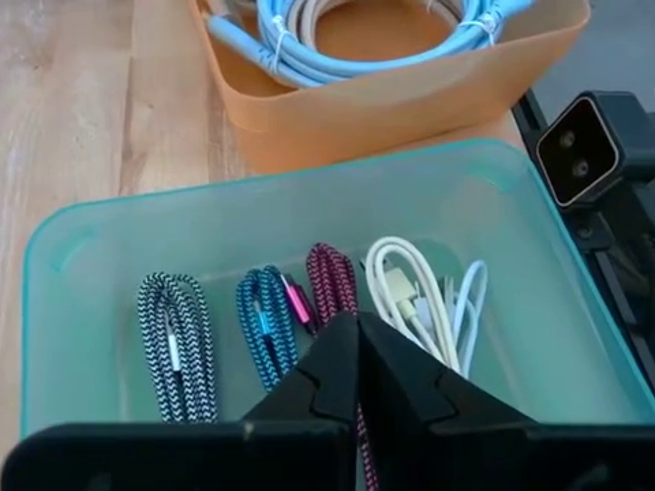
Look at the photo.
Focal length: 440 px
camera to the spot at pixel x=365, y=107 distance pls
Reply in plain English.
I'd say 22.0 centimeters.
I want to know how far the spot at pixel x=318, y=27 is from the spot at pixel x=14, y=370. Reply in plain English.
Roughly 26.6 centimeters in a straight line.
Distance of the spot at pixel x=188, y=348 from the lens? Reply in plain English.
It's about 18.3 centimeters away.
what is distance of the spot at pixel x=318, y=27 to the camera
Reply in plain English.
Estimated at 29.9 centimeters.
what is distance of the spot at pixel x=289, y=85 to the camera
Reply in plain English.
24.2 centimeters from the camera.
